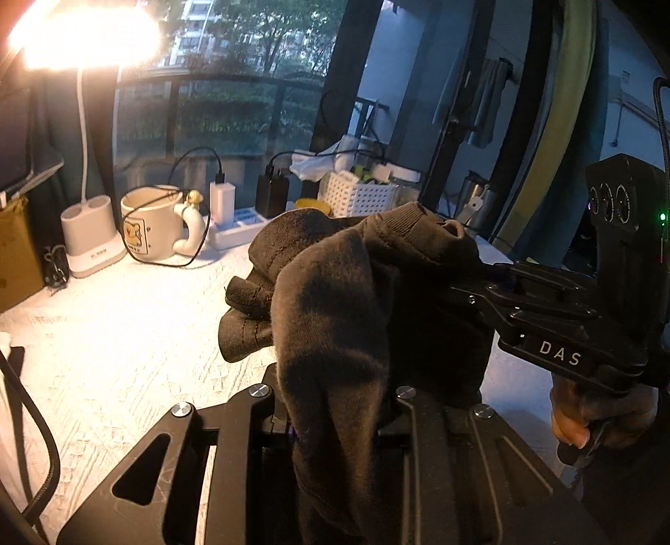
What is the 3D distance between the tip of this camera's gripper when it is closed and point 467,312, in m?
0.078

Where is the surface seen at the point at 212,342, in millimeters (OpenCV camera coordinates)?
(-117, 63, 226)

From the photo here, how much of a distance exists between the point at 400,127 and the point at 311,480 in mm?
661

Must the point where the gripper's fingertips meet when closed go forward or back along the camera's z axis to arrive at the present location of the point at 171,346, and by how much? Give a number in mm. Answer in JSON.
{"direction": "forward", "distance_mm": 78}

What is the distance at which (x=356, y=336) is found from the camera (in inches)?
3.21

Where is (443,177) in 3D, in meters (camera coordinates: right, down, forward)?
(0.313, -0.282, 0.646)

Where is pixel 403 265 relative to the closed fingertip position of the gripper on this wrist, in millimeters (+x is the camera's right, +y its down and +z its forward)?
(39, -41, 8)

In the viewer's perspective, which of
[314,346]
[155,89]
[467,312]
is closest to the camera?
[314,346]

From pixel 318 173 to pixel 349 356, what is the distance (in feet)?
1.179

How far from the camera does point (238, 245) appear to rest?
368 mm

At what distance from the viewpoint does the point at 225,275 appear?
31.1cm

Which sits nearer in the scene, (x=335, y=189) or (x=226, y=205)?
(x=226, y=205)

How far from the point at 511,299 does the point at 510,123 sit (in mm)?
1154

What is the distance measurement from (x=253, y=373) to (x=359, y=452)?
0.546 feet

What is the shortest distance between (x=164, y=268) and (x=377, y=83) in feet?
1.760

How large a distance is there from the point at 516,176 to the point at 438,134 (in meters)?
0.567

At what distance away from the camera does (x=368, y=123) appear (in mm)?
493

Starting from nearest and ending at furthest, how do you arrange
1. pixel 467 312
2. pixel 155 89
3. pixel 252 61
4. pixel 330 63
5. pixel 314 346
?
1. pixel 314 346
2. pixel 467 312
3. pixel 155 89
4. pixel 252 61
5. pixel 330 63

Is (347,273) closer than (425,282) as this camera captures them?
Yes

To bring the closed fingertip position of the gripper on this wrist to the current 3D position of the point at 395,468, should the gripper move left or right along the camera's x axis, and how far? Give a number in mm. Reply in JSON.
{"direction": "right", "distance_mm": 21}

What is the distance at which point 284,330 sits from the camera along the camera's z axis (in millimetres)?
77

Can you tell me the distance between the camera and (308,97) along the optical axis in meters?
0.411

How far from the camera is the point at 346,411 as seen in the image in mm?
73

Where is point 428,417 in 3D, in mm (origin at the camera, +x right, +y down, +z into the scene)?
(29, 42, 66)

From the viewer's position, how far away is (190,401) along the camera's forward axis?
0.562ft

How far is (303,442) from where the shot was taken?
0.227ft

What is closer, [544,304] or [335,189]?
[544,304]
